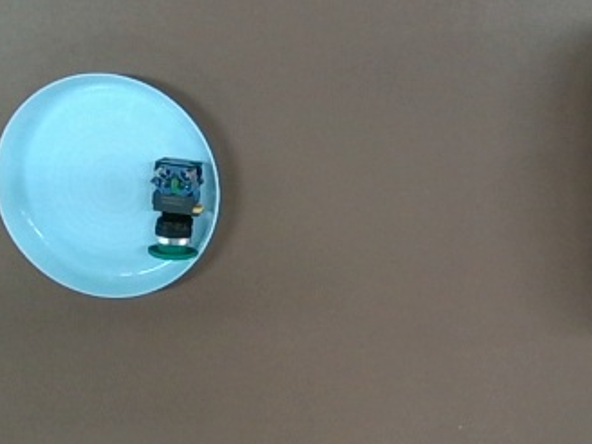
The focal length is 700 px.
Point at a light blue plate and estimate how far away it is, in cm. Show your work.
Location: (80, 147)
Endpoints: (107, 74), (107, 296)
Size in the image = 296 - 74 = 222 px
Physical size ~ 18.4 cm
Depth = focal length * physical size / size in the image = 700 * 18.4 / 222 = 58.0 cm
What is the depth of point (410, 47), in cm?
54.1
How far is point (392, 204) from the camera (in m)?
0.57
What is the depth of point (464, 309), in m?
0.59
